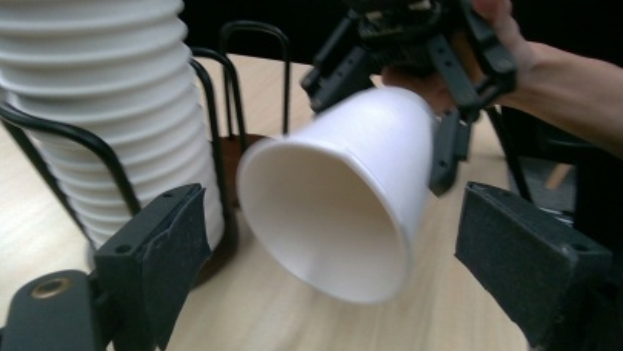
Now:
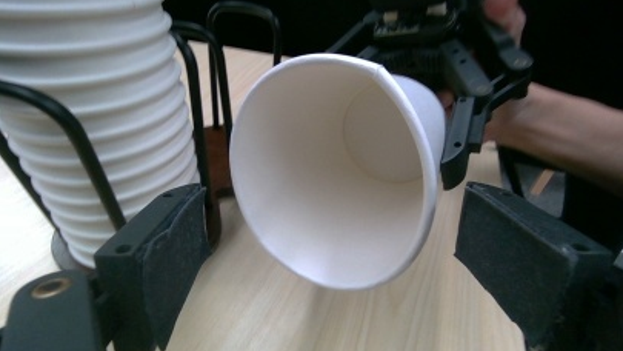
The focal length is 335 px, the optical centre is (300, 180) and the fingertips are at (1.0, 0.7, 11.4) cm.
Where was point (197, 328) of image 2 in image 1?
[221, 331]
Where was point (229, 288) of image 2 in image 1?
[249, 294]
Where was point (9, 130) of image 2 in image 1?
[52, 158]
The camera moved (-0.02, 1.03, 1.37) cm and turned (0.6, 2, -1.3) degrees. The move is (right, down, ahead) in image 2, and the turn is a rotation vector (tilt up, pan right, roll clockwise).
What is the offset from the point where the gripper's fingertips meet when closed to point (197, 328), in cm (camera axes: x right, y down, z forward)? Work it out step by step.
In image 1: (221, 331)
Lens distortion: small
Corrected for the turn = (221, 331) rotated by (-0.6, -2, 1.3) degrees = (205, 335)
Parallax in x = 205 − 197 = 8 px, too small to triangulate
Estimated depth ≈ 18.5 cm
Right of the camera = (x − centre x) × depth / focal length = (197 − 300) × 18.5 / 335 = -5.7 cm
Down from the camera = (y − centre y) × depth / focal length = (328 − 180) × 18.5 / 335 = 8.2 cm
From the fingertips = (right, down, depth) − fingertips = (-5.7, 8.2, 18.5) − (1.0, 0.7, 11.4) = (-6.7, 7.5, 7.1) cm
Is that point where the fingertips would close? no
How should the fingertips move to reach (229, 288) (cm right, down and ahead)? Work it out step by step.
In image 1: (249, 294)
Lens distortion: small
Corrected for the turn = (249, 294) rotated by (-0.6, -2, 1.3) degrees = (234, 297)
Parallax in y = 297 − 288 = 9 px, too small to triangulate
Estimated depth ≈ 20.7 cm
Right of the camera = (x − centre x) × depth / focal length = (229 − 300) × 20.7 / 335 = -4.4 cm
Down from the camera = (y − centre y) × depth / focal length = (288 − 180) × 20.7 / 335 = 6.7 cm
From the fingertips = (right, down, depth) − fingertips = (-4.4, 6.7, 20.7) − (1.0, 0.7, 11.4) = (-5.4, 6.0, 9.3) cm
Is that point where the fingertips would close? no
